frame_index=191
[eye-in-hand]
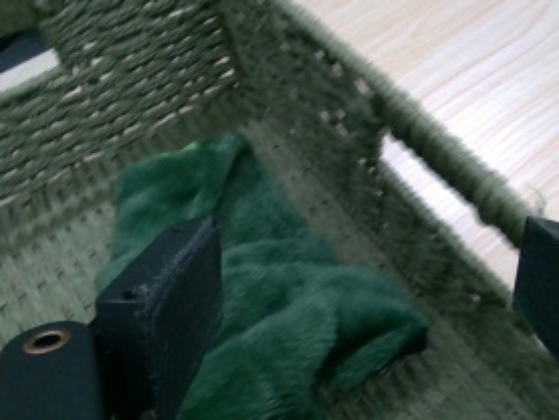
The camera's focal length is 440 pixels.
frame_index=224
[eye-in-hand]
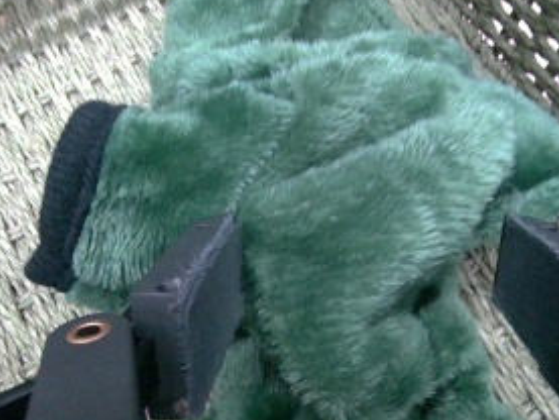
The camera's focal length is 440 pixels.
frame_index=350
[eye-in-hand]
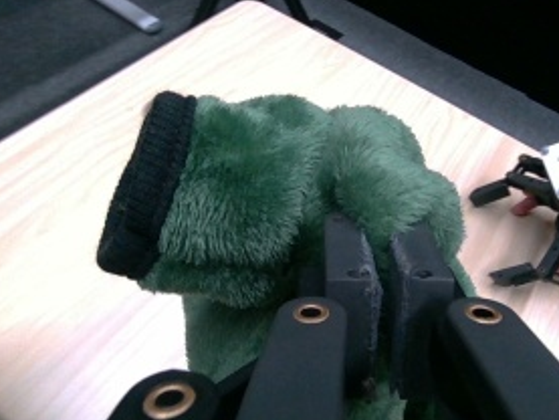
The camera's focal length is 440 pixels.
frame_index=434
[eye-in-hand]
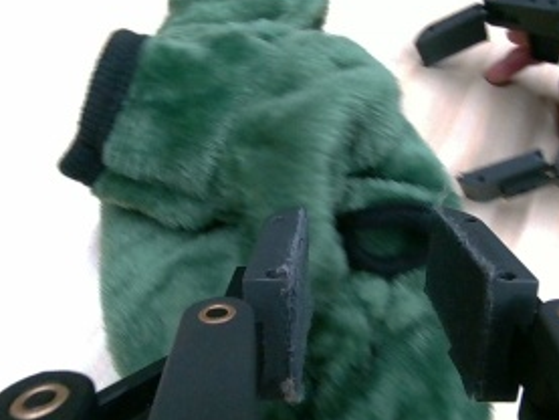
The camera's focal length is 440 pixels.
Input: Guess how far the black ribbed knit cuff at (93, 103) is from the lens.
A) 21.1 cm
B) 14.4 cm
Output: B
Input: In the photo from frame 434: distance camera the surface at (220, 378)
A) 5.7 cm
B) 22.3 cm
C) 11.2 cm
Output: A
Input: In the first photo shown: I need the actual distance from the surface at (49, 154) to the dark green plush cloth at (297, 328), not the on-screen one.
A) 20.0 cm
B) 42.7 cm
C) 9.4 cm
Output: A
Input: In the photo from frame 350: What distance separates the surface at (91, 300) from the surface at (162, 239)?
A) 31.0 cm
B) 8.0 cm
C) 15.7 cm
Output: A
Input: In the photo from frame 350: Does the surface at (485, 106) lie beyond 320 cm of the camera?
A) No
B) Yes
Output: A
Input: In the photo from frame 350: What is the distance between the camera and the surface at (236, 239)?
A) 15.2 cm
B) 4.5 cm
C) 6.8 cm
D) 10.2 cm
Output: D
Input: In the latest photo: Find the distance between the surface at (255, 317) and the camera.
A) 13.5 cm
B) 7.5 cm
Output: B
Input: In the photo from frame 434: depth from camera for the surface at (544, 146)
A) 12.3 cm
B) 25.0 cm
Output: B
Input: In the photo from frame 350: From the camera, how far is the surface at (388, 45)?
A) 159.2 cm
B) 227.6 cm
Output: A
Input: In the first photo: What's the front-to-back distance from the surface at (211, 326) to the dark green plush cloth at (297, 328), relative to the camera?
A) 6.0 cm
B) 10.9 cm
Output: A
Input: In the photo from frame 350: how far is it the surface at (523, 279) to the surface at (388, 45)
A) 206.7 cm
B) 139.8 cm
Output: B
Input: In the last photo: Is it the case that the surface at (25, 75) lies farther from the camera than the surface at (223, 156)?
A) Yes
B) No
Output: A
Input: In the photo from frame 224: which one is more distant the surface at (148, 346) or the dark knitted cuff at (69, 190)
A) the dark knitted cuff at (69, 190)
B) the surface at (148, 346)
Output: A
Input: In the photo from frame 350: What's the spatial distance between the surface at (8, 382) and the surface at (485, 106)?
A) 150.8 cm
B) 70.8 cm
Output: A
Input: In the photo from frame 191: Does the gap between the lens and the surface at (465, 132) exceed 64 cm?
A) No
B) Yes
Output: A
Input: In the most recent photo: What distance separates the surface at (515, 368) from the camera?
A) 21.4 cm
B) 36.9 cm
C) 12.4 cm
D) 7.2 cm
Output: D
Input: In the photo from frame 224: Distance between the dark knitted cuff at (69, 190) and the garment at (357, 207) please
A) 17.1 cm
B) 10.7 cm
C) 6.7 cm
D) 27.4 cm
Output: C
